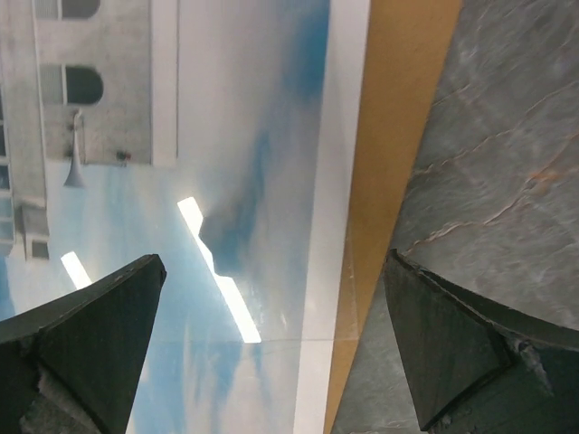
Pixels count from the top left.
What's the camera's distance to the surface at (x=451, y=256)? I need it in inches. The surface at (x=451, y=256) sits about 6.6in away.
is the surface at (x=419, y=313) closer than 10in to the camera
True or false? True.
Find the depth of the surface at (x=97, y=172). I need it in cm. 17.5cm.
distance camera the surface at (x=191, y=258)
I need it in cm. Somewhere near 17.9cm.
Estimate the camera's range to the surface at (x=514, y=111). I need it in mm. Roughly 153mm from the viewpoint.
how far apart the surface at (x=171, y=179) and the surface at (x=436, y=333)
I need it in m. approx 0.123m
